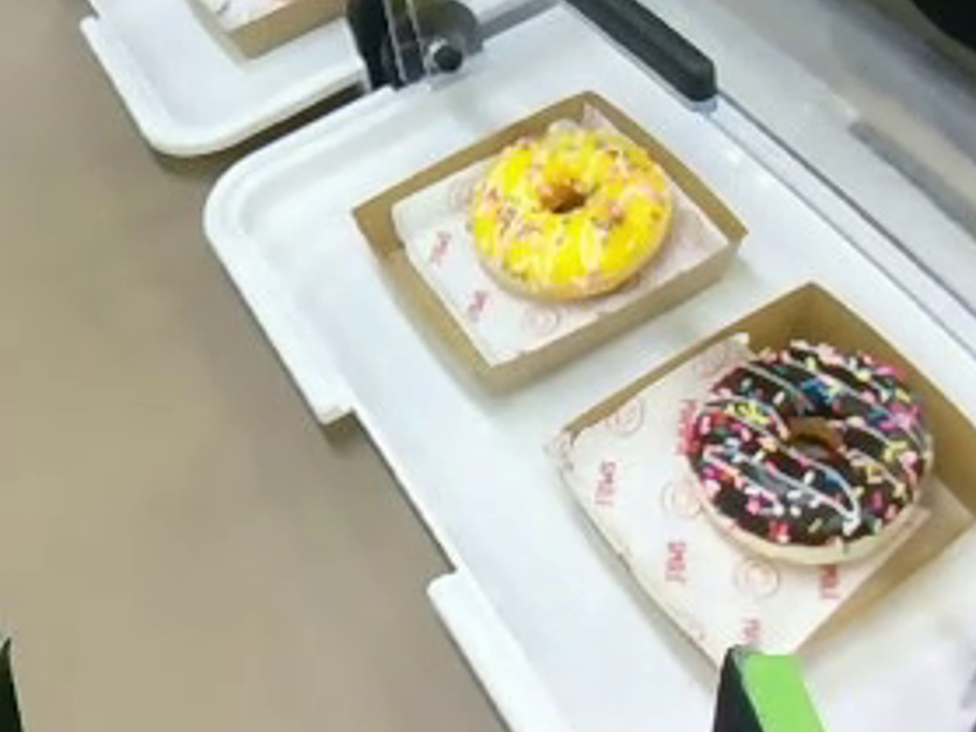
Prompt: How much jaw opening does the yellow donut at 568,211 require?
A: 0.09m
B: 0.04m
Response: A

Prompt: Which of these is closer to the viewer: the sprinkled donut at 809,439 or the box at 561,327?
A: the sprinkled donut
B: the box
Response: A

Prompt: Does the width of the box at 561,327 exceed 0.3m?
A: Yes
B: No
Response: B

Prompt: Kindly provide the distance between the yellow donut at 568,211 and the white tray at 592,677.
A: 0.22m
B: 0.11m
C: 0.45m
D: 0.05m
Response: A

Prompt: Could you figure out which of the yellow donut at 568,211 and the white tray at 592,677 is farther away?
A: the white tray
B: the yellow donut
Response: B

